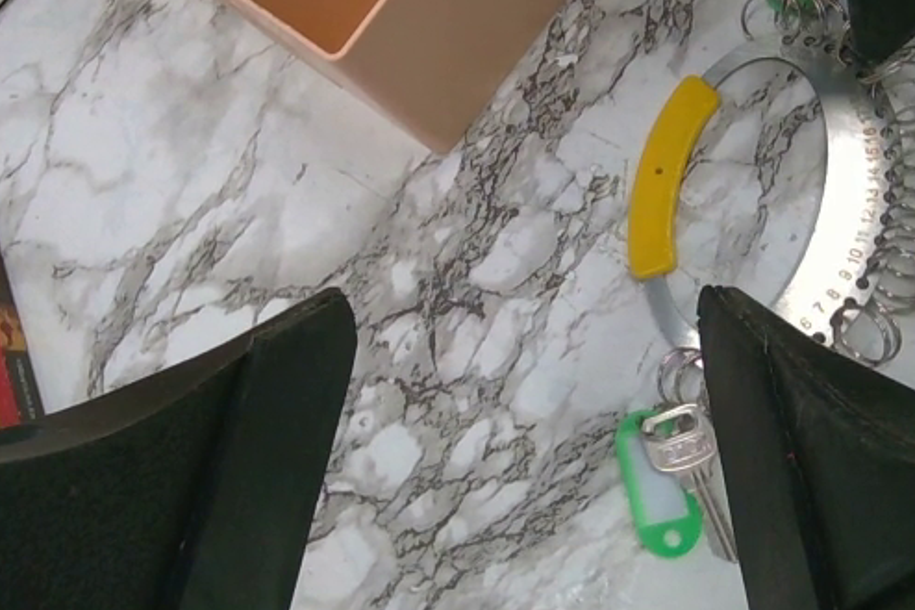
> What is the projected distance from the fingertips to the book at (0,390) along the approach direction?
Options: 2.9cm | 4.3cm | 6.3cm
6.3cm
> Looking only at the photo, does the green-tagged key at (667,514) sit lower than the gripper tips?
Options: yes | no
yes
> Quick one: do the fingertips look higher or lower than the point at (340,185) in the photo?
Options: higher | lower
lower
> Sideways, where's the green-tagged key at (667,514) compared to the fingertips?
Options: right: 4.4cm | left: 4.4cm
right: 4.4cm
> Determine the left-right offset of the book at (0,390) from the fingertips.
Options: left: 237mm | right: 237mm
left: 237mm
